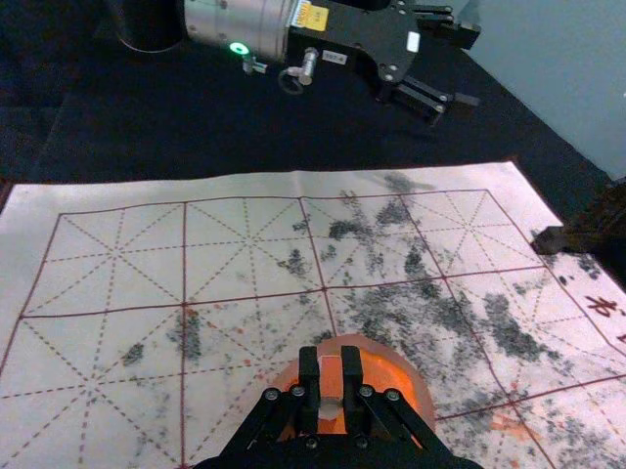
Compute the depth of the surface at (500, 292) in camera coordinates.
approximately 30.0 cm
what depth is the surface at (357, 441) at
approximately 10.0 cm
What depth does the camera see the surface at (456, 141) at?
approximately 44.6 cm
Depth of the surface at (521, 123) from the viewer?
approximately 49.3 cm
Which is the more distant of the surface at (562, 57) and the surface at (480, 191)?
the surface at (562, 57)
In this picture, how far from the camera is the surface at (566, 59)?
approximately 47.0 cm
